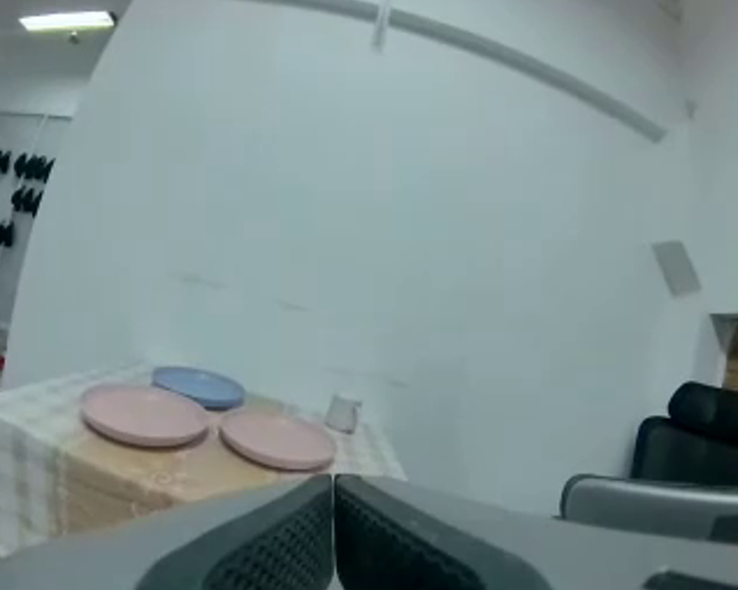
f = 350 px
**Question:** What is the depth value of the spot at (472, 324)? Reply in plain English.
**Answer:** Measured from the camera, the spot at (472, 324) is 1092 mm away.

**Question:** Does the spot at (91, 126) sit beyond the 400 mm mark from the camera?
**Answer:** yes

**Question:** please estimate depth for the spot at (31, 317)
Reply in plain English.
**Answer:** The camera is separated from the spot at (31, 317) by 880 mm.

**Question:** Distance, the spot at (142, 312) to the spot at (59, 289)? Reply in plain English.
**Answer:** The spot at (142, 312) and the spot at (59, 289) are 342 mm apart.

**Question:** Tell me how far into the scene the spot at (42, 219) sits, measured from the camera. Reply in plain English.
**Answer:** The spot at (42, 219) is at a depth of 906 mm.

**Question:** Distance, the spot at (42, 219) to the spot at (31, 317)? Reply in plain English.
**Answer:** As the crow flies, the spot at (42, 219) to the spot at (31, 317) is 350 mm.

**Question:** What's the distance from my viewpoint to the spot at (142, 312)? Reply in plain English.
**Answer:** The z-distance from the camera to the spot at (142, 312) is 948 mm.

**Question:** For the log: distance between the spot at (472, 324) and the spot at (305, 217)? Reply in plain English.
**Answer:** The straight-line distance between the spot at (472, 324) and the spot at (305, 217) is 617 mm.

